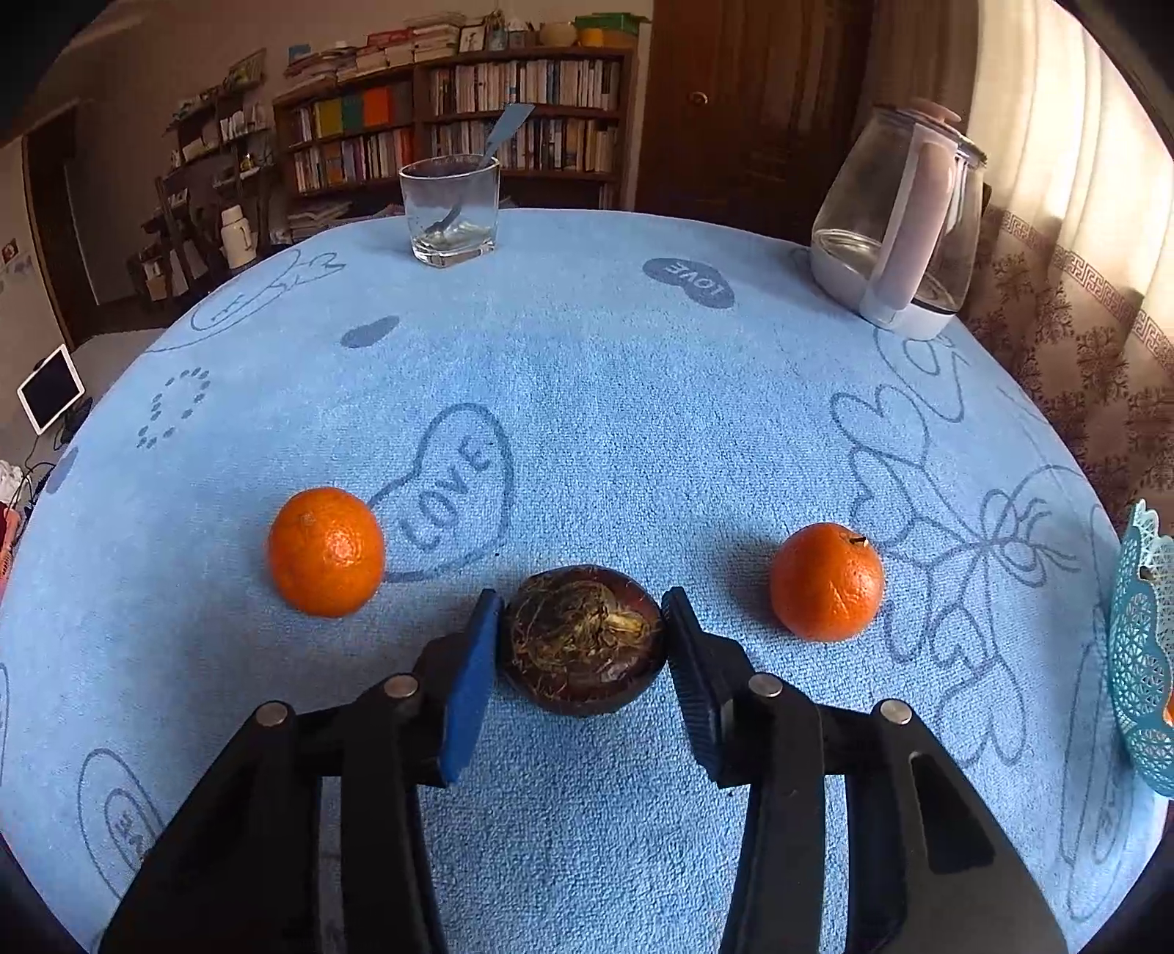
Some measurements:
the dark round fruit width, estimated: 0.041 m
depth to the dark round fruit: 0.100 m
